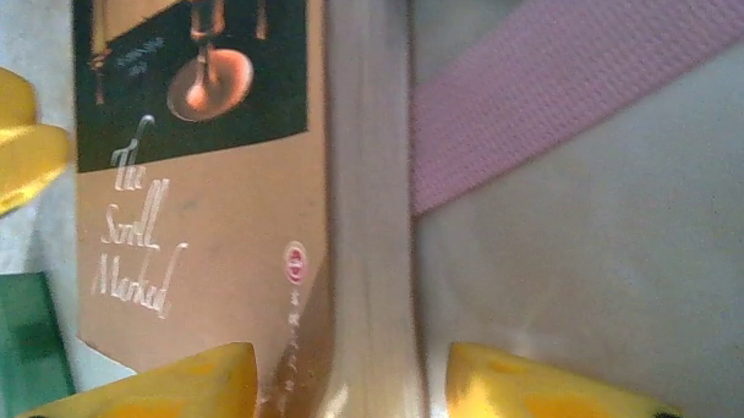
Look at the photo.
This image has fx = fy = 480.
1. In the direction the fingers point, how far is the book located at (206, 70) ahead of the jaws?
Around 5.2 centimeters forward.
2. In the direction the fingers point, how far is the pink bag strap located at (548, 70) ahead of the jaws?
Around 1.7 centimeters forward.
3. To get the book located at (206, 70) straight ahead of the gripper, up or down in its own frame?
To aim directly at the book located at (206, 70), the end effector must shift, in its own frame, up.
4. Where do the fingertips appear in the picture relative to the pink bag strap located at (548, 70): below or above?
The fingertips appear below the pink bag strap located at (548, 70) in the picture.
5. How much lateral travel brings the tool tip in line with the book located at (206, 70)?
For the book located at (206, 70): 3.7 centimeters to the left.
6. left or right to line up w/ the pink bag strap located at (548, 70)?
It's right for the pink bag strap located at (548, 70).
